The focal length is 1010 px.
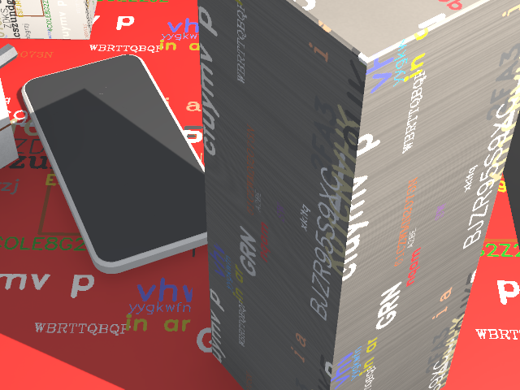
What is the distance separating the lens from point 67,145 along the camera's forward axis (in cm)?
52.4

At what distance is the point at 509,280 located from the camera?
478mm

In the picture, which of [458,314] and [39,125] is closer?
[458,314]

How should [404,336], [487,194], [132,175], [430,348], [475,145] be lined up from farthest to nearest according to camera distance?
1. [132,175]
2. [430,348]
3. [404,336]
4. [487,194]
5. [475,145]

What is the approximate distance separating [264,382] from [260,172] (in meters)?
0.12

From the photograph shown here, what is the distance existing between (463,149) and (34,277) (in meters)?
0.24

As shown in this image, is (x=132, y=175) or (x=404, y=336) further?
(x=132, y=175)

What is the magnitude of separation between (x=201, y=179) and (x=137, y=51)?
4.68 inches

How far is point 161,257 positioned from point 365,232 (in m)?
0.20

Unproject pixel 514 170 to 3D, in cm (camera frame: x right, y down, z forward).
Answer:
(26.8, -2.6, 105.8)

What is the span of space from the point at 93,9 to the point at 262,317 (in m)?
0.29

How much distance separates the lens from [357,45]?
9.96 inches

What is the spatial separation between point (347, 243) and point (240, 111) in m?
0.06

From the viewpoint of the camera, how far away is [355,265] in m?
0.31

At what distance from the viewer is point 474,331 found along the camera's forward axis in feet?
1.50

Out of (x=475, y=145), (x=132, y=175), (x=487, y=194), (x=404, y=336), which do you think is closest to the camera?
(x=475, y=145)

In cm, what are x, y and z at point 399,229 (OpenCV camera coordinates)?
(4.4, 1.1, 31.7)

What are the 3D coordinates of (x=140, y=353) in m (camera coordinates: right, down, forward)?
(-0.053, 0.071, 0.447)

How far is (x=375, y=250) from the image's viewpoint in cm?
31.5

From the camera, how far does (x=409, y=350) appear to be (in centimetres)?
38.5

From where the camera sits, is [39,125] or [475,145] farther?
[39,125]

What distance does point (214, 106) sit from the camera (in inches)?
13.04

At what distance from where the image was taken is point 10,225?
49.8 centimetres
